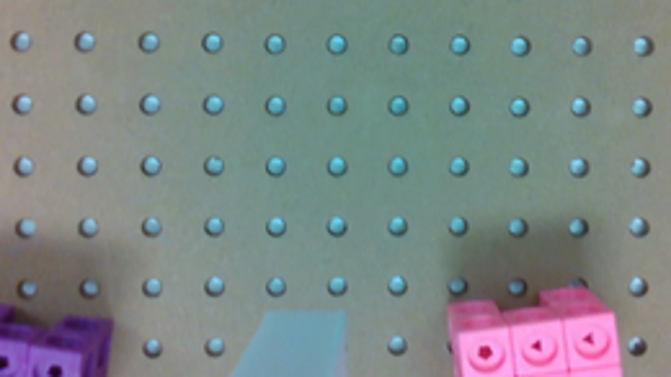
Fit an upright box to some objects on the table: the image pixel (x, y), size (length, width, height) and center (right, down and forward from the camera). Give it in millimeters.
purple block: [99, 331]; [26, 14, 21]; [-96, 58, 330] mm
pink block: [571, 295]; [24, 5, 19]; [95, 43, 323] mm

